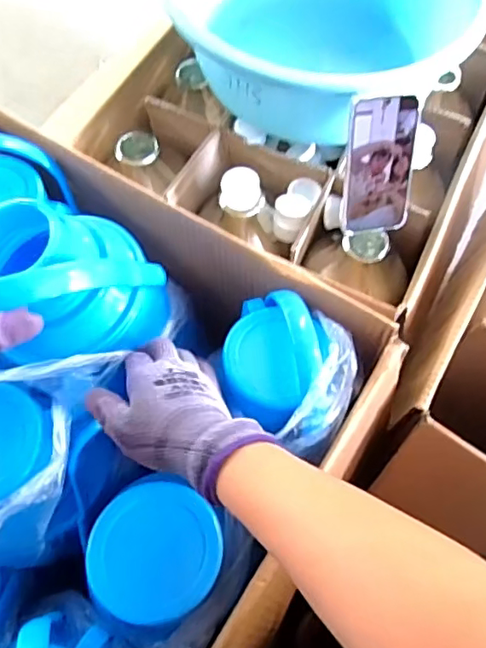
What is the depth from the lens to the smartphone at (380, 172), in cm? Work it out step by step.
Edge pixels: (388, 97), (370, 230)
Physical span parallel to the image plane ≈ 14.4 cm
Span in pixels = √((388 − 370)² + (230 − 97)²) = 134 px
Focal length ≈ 560 px
Depth = focal length × physical span ÷ span in pixels = 560 × 14.4 ÷ 134 = 60.2 cm
